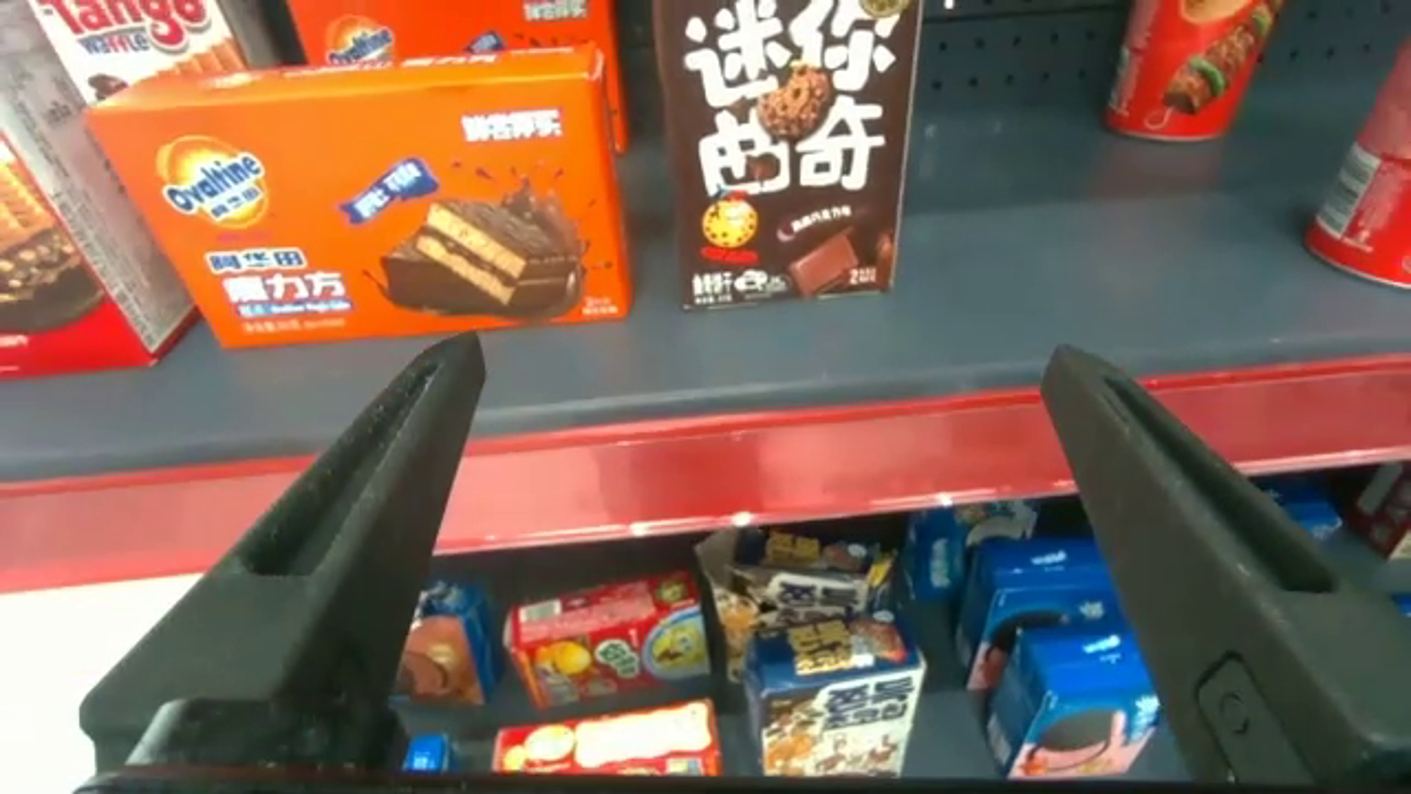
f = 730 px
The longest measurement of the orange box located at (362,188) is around 17.6 centimetres.
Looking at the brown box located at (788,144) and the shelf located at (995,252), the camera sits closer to the brown box.
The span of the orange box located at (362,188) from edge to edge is 10.1 centimetres.
